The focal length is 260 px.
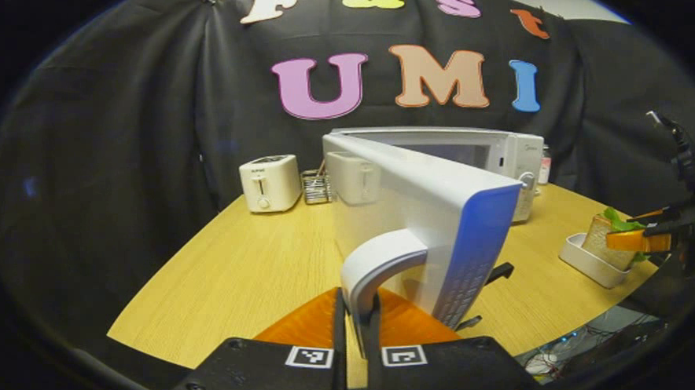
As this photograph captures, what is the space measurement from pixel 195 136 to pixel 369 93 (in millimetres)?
634

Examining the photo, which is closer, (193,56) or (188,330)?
(188,330)

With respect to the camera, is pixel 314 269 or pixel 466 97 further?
pixel 466 97

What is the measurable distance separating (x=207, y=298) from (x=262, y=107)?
68.0 centimetres

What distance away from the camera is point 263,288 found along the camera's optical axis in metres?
0.325

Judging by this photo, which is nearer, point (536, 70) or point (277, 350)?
point (277, 350)

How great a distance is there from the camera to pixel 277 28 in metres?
0.648

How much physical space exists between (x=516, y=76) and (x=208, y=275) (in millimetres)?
1185

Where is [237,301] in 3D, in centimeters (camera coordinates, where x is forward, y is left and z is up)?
(29.3, 15.3, -16.6)

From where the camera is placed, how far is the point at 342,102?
0.758 metres

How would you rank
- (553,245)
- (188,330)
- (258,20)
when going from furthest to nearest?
1. (258,20)
2. (553,245)
3. (188,330)

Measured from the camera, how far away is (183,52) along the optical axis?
0.602 metres

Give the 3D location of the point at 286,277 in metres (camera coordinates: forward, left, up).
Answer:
(0.354, 0.093, -0.141)

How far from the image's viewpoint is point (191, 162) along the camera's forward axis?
0.763 meters

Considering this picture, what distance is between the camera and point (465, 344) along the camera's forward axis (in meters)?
0.069

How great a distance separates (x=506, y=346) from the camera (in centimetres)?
18.0

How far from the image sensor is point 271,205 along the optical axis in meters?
0.625

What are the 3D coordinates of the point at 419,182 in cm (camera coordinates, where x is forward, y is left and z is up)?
(11.0, -3.3, 0.7)

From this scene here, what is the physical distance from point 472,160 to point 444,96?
17.43 inches

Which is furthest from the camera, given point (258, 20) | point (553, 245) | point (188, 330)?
point (258, 20)

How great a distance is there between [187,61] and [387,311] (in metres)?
0.990

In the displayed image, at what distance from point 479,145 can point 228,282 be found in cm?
52.6

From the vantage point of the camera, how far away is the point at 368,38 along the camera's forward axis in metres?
0.675
